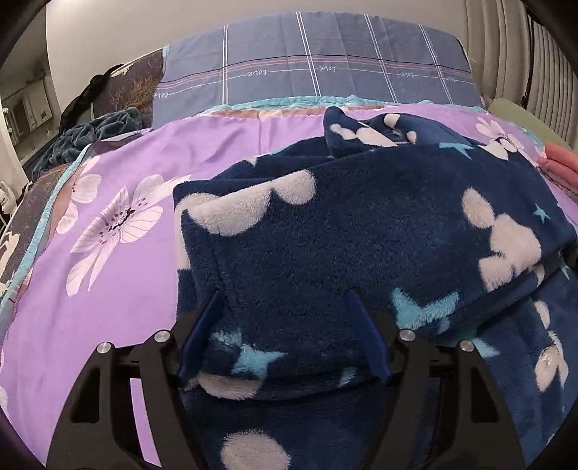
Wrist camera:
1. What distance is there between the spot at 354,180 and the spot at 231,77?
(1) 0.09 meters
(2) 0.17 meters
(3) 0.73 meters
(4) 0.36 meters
3
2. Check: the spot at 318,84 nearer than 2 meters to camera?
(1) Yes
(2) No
1
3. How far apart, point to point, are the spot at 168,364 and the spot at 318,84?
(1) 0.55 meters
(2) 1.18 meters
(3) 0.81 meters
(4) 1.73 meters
3
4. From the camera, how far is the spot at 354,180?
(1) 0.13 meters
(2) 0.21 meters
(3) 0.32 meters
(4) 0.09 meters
1
